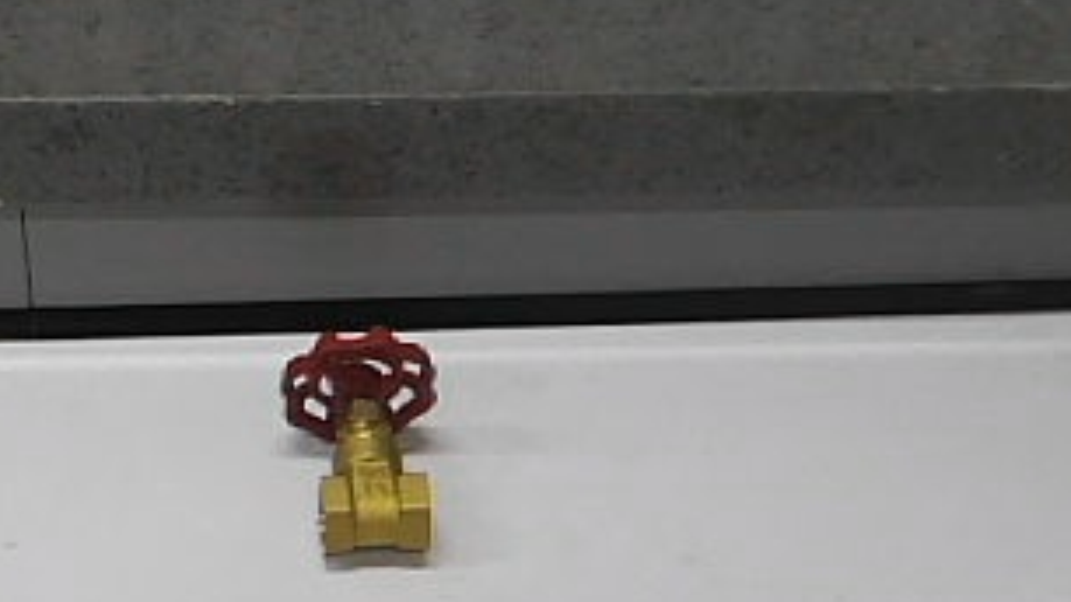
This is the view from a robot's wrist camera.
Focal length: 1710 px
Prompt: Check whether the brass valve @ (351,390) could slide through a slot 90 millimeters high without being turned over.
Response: Yes.

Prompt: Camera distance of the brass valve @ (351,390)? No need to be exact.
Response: Roughly 561 millimeters.

